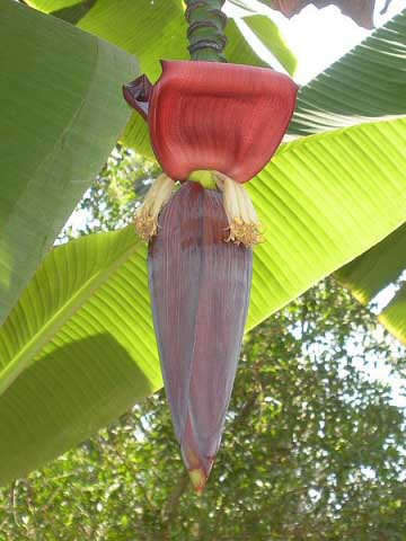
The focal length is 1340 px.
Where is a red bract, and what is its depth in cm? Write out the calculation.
Pixel: (214, 117)
Edge pixels: (126, 99), (289, 120)
Apparent span = sqrt((289 - 126)^2 + (120 - 99)^2) = 164 px
Real span: about 12.6 cm
Depth = focal length * real span / apparent span = 1340 * 12.6 / 164 = 103.0 cm
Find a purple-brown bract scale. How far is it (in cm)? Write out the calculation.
Pixel: (197, 317)
Edge pixels: (195, 184), (200, 490)
Apparent span = sqrt((200 - 195)^2 + (490 - 184)^2) = 306 px
Real span: about 23.2 cm
Depth = focal length * real span / apparent span = 1340 * 23.2 / 306 = 101.6 cm
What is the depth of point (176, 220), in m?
1.052
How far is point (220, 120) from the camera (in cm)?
103.7
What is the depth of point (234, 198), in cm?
106.0
